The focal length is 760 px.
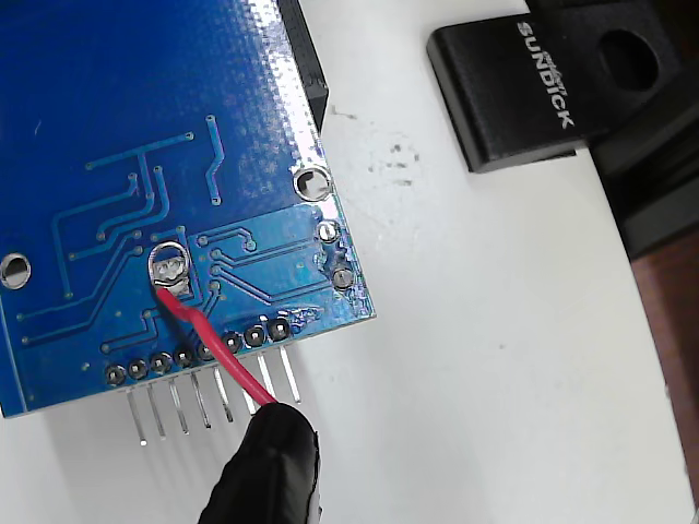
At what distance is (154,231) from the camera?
6.17 inches

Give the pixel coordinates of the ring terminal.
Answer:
[167,263]

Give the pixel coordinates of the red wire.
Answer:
[212, 349]

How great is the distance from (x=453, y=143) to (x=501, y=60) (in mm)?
35

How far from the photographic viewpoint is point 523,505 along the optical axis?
0.763 feet

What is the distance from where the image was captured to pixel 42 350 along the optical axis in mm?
147

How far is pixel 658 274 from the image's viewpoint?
0.26 m

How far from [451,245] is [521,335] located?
3.8cm

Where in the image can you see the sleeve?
(267,469)

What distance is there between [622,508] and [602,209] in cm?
10.8

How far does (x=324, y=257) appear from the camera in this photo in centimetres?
16.1

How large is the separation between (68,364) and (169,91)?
0.217 feet

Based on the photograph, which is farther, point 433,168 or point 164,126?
point 433,168

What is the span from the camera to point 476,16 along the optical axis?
10.58 inches

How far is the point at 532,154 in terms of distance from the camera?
0.25 meters

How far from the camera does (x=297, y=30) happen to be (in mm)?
177

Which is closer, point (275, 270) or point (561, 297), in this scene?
point (275, 270)

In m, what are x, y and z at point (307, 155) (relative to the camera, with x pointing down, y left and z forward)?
(-0.024, 0.014, 0.166)

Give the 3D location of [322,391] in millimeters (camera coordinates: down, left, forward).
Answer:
(39, 14, 230)
